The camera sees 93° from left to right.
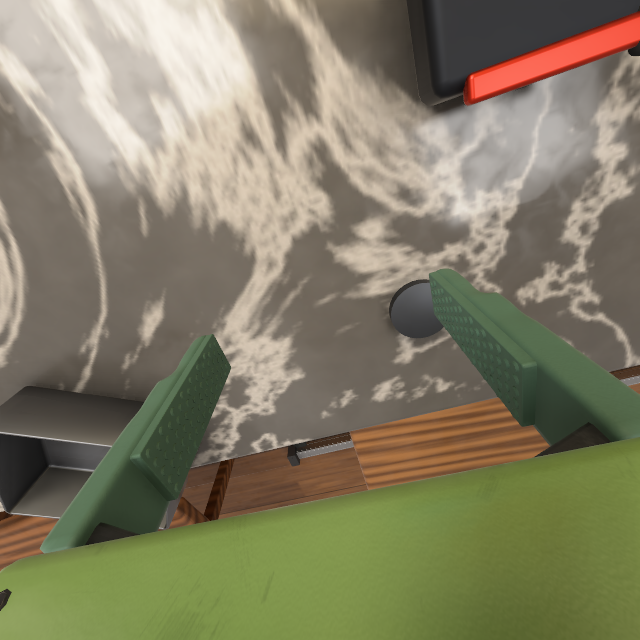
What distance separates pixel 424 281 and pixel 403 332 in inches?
2.00

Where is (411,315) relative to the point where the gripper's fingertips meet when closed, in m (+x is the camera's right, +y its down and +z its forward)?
(0.081, -0.006, 0.126)

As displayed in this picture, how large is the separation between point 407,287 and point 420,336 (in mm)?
52

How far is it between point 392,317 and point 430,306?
0.034 meters

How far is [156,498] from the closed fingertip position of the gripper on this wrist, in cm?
9.1

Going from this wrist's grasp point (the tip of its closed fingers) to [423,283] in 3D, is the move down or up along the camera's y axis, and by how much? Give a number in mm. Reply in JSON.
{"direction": "up", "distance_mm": 34}

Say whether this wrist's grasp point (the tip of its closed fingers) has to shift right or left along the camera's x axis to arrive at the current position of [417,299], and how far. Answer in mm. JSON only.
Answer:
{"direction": "right", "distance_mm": 84}

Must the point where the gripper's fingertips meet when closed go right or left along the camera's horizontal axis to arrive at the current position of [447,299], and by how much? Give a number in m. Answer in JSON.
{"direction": "right", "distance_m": 0.048}

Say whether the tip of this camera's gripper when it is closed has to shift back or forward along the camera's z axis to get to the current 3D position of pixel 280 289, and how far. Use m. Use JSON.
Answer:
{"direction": "forward", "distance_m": 0.127}

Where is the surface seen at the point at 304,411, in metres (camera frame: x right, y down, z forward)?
(-0.017, 0.103, 0.341)

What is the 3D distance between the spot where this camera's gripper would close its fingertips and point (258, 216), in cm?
13.9

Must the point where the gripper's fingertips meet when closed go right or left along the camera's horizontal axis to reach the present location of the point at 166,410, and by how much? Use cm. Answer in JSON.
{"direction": "left", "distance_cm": 5.3}

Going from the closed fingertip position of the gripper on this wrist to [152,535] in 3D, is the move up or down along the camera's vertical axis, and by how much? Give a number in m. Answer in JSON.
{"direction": "down", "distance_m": 0.033}

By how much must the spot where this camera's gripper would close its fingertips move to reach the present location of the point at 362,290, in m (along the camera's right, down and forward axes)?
(0.037, -0.029, 0.128)

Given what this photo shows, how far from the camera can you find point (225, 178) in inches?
9.09

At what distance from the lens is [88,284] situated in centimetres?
26.9

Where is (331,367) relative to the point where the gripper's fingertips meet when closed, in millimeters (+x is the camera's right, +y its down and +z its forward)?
(11, 47, 167)

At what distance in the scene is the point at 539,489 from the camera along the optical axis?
0.038m

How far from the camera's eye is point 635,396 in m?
0.058

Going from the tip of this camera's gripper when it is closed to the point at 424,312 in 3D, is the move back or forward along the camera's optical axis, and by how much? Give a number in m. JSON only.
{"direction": "forward", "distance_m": 0.124}
